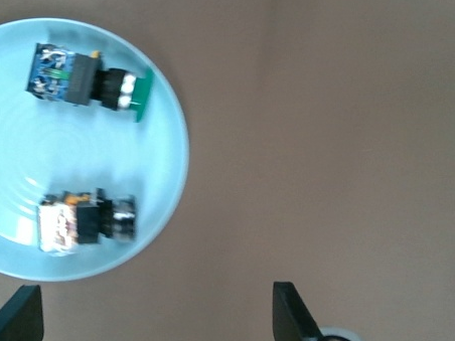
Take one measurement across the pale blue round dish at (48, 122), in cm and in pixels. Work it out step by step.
Actual span ≈ 18.7 cm
Endpoints: (41, 280), (53, 18)
Span in the image = sqrt((53 - 41)^2 + (280 - 18)^2) = 262 px
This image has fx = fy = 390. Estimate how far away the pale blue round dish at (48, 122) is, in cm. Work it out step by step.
Distance = focal length * actual span / span in the image = 390 * 18.7 / 262 = 27.8 cm
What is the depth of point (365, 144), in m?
0.336
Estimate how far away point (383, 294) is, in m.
0.363
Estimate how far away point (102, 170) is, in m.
0.295
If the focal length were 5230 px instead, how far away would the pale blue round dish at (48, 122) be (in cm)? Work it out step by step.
Distance = focal length * actual span / span in the image = 5230 * 18.7 / 262 = 373.3 cm
